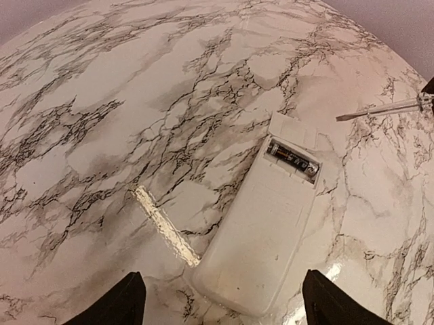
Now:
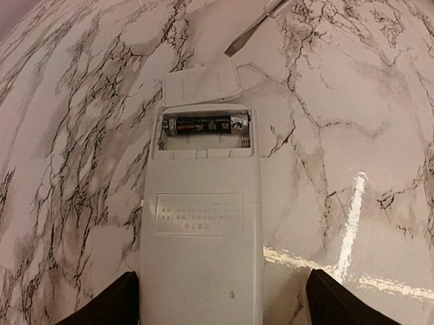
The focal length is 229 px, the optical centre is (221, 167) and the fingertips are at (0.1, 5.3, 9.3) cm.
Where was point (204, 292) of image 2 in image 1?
[261, 249]
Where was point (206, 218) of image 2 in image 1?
[279, 208]
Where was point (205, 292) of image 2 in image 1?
[262, 249]
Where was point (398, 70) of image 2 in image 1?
[411, 184]
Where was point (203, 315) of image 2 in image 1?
[254, 262]
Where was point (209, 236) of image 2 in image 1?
[277, 219]
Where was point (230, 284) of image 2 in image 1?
[277, 251]
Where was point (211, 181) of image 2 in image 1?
[288, 190]
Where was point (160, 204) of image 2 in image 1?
[256, 188]
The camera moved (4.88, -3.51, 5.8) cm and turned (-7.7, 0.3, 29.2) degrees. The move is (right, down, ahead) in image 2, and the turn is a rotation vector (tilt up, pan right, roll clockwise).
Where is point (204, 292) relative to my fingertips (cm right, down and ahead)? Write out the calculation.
In image 1: (261, 249)
Lens distortion: too large to triangulate
Estimated depth: about 8.0 cm
Right of the camera: about -0.7 cm
Down from the camera: about 4.9 cm
From the fingertips = (right, down, depth) - fingertips = (-0.7, 4.9, 8.0) - (0.1, 5.3, 9.3) = (-0.8, -0.4, -1.3) cm
Would the fingertips close on that exact spot? yes
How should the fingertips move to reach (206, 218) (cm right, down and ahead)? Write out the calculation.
In image 1: (279, 208)
Lens distortion: small
Without the rotation = (279, 208) rotated by (7.7, -0.3, -29.2) degrees = (282, 145)
Disparity in x = 282 - 206 = 76 px
Pixels from centre = 282 - 221 = 61 px
Depth = (focal length * move right - pixels from centre * move ahead) / disparity = (229 * 4.88 - 61 * 5.8) / 76 = (1117.52 - 353.8) / 76 = 763.72 / 76 = 10.0 cm
Right of the camera = (x - centre x) * depth / focal length = (206 - 221) * 10.0 / 229 = -0.7 cm
Down from the camera = (y - centre y) * depth / focal length = (218 - 167) * 10.0 / 229 = 2.2 cm
From the fingertips = (right, down, depth) - fingertips = (-0.7, 2.2, 10.0) - (0.1, 5.3, 9.3) = (-0.8, -3.1, 0.7) cm
Would the fingertips close on that exact spot? no
